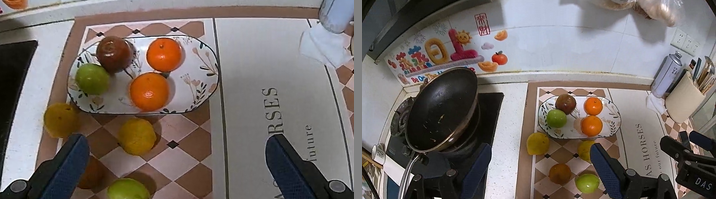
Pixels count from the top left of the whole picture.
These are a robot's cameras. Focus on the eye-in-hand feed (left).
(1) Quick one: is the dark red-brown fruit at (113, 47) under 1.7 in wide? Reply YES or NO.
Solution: NO.
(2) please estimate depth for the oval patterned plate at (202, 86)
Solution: ~16.1 in.
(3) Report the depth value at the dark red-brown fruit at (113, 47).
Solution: ~15.8 in.
